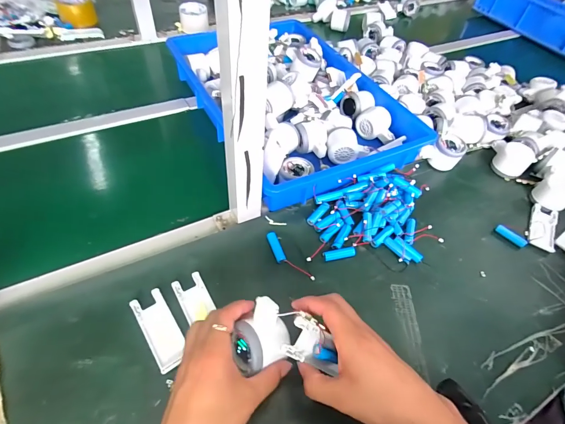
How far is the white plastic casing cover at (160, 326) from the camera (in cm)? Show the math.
Endpoints: (133, 299), (167, 373)
Real size ≈ 10.3 cm
Size in pixels = √((167 - 133)² + (373 - 299)²) = 81 px
Focal length ≈ 320 px
Depth = focal length · real size / size in pixels = 320 · 10.3 / 81 = 40.7 cm
